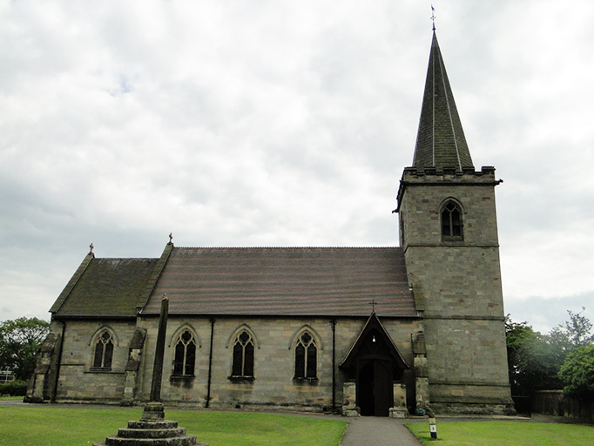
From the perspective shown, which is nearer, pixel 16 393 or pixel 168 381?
pixel 168 381

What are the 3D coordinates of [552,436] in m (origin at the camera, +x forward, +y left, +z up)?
(20.06, -9.90, -8.29)

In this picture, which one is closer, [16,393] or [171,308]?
[171,308]

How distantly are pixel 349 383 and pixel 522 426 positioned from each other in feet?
27.6

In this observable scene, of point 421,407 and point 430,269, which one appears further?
point 430,269

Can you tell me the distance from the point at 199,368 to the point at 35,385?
9897mm

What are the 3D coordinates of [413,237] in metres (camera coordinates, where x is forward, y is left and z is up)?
(32.88, -7.37, -0.92)

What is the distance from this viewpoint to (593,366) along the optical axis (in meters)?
26.3

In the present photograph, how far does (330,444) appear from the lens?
15826 millimetres

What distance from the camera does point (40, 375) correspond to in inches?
1207

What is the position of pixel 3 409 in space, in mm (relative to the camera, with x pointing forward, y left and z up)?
(25193, 14538, -9273)

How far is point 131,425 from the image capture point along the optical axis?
16.9 metres

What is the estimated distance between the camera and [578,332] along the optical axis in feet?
139

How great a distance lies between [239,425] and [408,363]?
1090cm

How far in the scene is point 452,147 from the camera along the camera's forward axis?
3485 centimetres

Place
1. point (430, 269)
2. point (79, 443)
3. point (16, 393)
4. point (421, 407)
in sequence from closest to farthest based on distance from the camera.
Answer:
point (79, 443) < point (421, 407) < point (430, 269) < point (16, 393)

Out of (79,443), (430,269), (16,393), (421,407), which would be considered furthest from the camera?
(16,393)

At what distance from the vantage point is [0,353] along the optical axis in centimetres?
7064

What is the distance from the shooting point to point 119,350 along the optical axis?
32.0 meters

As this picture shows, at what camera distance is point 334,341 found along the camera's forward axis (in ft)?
99.1

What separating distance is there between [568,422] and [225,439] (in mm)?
18610

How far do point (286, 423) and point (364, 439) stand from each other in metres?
6.67

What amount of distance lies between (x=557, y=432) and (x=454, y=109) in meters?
22.6
